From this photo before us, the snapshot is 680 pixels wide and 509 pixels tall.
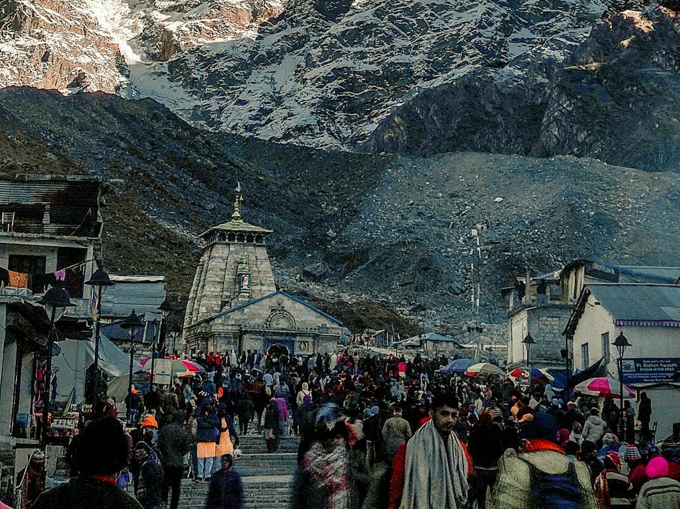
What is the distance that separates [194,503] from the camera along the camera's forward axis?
16.0 m

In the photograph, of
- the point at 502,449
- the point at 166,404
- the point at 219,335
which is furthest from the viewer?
the point at 219,335

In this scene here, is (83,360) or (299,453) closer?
(299,453)

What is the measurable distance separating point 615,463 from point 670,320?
1919 cm

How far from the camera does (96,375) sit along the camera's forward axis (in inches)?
839

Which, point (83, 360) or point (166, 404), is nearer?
point (166, 404)

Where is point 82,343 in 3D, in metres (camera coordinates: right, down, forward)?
(-7.71, 2.66, 29.09)

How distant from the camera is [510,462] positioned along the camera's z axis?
686 centimetres

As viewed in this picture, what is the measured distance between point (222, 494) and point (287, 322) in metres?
45.6

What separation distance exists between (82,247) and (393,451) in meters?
21.9

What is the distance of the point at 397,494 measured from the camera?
7.66 meters

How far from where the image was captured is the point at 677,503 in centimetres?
795

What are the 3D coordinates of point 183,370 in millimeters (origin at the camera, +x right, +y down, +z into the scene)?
(-4754, 3542, 29609)

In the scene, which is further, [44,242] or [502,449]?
[44,242]

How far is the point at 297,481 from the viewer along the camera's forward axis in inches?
313

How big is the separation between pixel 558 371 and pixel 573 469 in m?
29.2

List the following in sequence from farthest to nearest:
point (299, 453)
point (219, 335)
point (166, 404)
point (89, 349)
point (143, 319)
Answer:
point (219, 335) → point (143, 319) → point (89, 349) → point (166, 404) → point (299, 453)

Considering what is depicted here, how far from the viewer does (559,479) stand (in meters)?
6.67

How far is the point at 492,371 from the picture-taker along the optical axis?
35496 mm

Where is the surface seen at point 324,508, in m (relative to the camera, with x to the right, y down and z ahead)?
(-0.12, 2.02, 7.75)

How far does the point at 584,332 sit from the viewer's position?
35530mm

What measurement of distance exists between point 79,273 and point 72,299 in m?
0.87

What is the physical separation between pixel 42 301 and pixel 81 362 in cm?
1207
